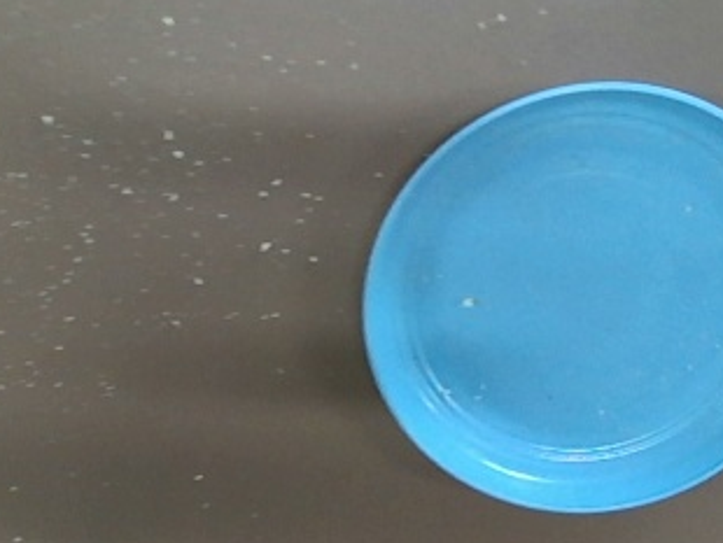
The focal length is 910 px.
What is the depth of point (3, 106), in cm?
39.9
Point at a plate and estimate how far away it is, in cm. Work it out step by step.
Pixel: (593, 290)
Edge pixels: (595, 82), (595, 511)
Span in pixels = 511 - 82 = 429 px
Real span ≈ 19.7 cm
Depth = focal length * real span / span in pixels = 910 * 19.7 / 429 = 41.8 cm
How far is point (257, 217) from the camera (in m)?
0.412
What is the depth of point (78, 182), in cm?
41.0
